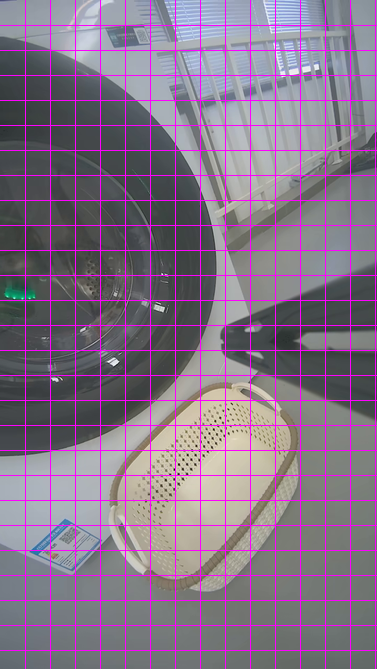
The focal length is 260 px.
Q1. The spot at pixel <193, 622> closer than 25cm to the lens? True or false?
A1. False

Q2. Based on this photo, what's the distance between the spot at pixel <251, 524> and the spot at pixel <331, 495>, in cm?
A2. 18.0cm

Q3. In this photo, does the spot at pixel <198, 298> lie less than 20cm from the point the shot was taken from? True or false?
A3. False

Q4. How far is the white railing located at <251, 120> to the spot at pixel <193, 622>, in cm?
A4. 186.2cm

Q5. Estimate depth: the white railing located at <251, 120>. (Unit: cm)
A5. 132.6cm

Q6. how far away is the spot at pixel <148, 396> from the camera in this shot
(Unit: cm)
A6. 39.8cm

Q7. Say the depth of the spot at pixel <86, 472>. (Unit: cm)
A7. 40.6cm

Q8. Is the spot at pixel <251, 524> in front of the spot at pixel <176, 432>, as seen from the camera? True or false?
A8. True

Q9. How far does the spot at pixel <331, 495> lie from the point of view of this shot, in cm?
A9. 38.5cm

